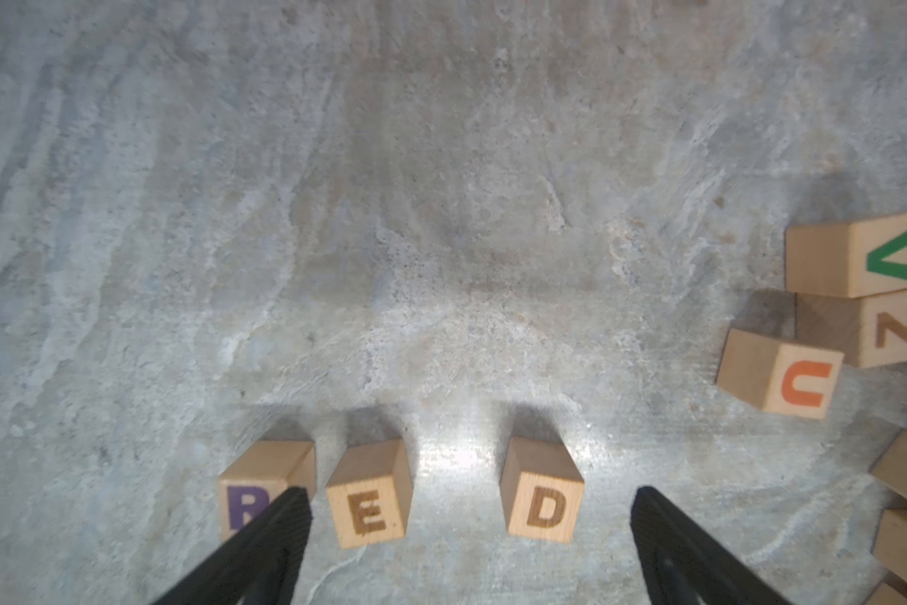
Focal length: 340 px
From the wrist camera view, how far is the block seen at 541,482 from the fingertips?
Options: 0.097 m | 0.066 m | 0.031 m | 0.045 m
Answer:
0.066 m
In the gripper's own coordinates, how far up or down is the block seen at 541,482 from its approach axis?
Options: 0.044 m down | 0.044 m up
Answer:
0.044 m down
